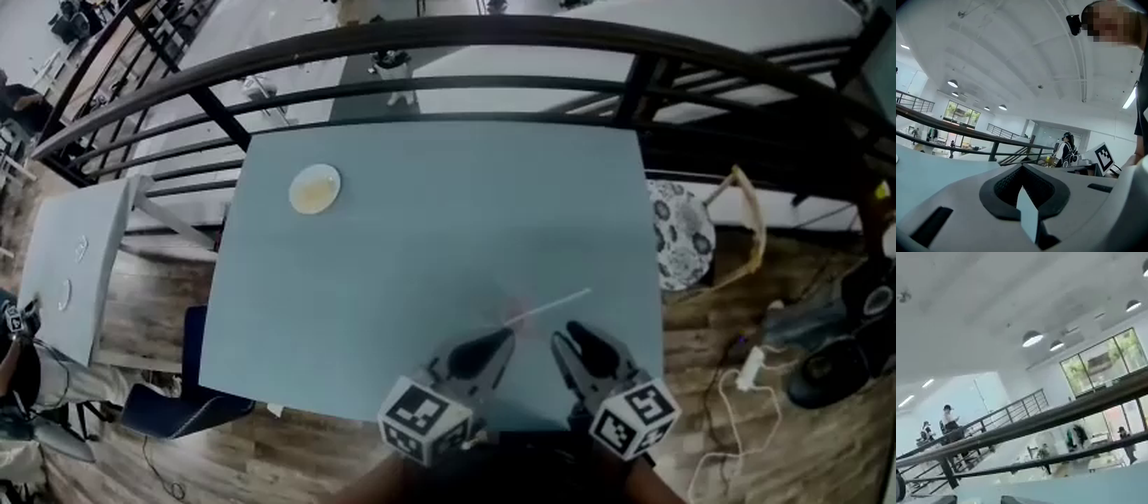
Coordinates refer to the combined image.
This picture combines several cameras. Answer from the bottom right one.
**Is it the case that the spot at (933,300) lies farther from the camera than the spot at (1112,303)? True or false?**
False

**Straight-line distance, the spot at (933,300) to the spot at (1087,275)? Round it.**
13 feet

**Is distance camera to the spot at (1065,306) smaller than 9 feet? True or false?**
False

